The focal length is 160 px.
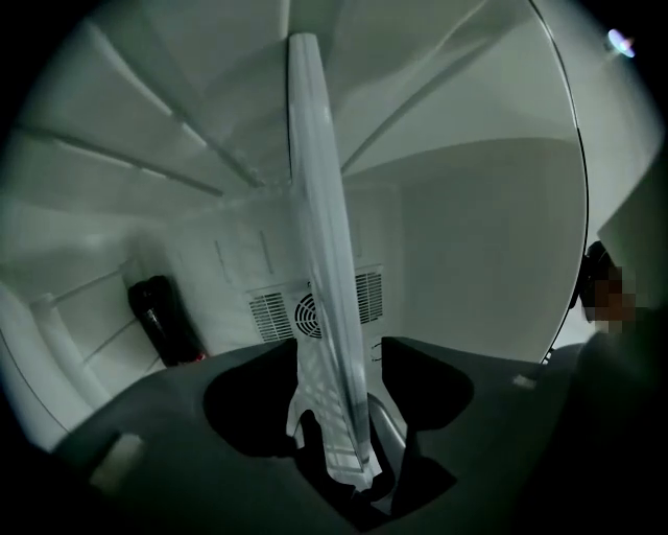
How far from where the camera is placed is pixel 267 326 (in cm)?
18.9

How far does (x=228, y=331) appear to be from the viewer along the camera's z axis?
0.178 metres

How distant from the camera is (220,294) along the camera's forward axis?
0.166 metres

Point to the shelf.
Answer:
(318, 208)

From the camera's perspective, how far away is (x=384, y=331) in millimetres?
238

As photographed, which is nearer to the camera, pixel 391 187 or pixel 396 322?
pixel 391 187

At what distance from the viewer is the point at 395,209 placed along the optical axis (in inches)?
7.63

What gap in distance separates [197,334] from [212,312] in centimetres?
4.8

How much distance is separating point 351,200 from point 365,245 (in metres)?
0.058

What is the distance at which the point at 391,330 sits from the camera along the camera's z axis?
0.787 ft

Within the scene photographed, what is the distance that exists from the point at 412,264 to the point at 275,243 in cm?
17.9

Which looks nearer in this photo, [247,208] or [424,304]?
[247,208]

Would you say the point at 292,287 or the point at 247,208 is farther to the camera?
the point at 292,287

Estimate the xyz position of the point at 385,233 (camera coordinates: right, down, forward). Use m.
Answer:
(0.066, -0.037, 0.199)

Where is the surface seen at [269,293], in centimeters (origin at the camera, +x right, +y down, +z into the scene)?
(-7.9, 3.8, 17.9)

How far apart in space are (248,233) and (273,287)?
69 mm

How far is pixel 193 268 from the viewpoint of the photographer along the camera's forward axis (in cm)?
15.1

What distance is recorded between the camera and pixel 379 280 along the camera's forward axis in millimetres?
213
